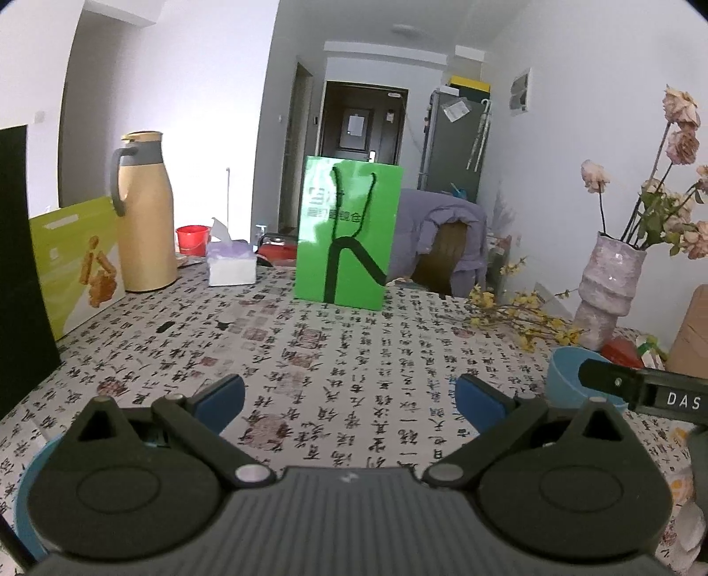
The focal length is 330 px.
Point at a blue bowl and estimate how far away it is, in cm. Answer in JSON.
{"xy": [564, 388], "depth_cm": 36.4}
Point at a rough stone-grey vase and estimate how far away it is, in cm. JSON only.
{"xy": [610, 277], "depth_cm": 54.4}
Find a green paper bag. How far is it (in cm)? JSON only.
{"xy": [350, 200], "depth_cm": 59.7}
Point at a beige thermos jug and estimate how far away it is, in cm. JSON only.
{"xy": [141, 191], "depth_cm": 52.9}
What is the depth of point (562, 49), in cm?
123.1
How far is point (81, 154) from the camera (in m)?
2.79
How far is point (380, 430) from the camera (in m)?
0.37
